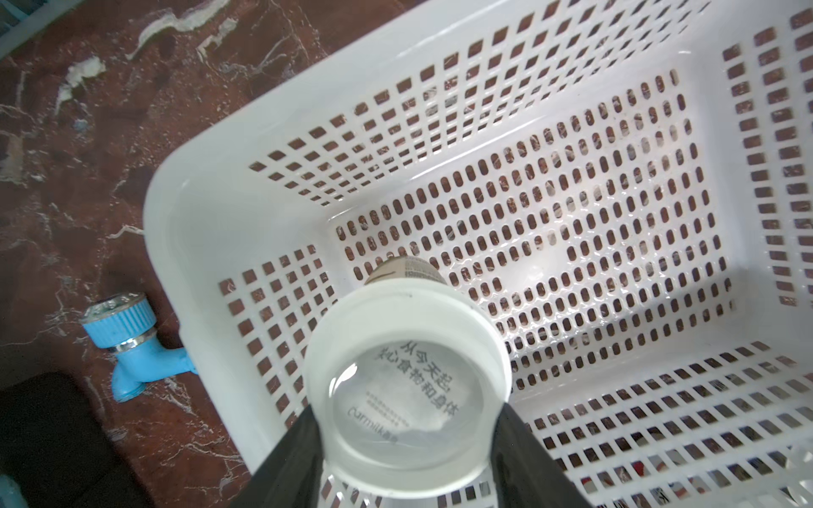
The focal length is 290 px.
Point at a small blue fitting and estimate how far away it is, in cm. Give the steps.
Position in the image: (117, 321)
Opposite edges: (117, 295), (153, 380)
Span in the image = √((153 − 117)² + (380 − 295)²) = 92 px
Actual span ≈ 6.9 cm
Depth = focal length × actual span ÷ span in the image = 290 × 6.9 ÷ 92 = 21.8 cm
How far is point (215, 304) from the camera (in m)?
0.131
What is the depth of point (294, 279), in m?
0.180
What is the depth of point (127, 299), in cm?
21.8
